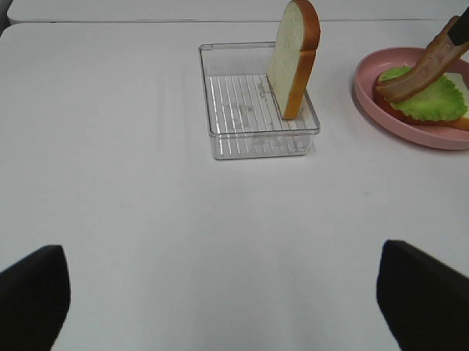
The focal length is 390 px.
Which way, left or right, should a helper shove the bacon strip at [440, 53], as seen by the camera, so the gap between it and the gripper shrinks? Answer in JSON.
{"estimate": "left"}

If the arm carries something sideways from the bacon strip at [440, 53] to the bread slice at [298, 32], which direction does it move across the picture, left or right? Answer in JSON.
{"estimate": "left"}

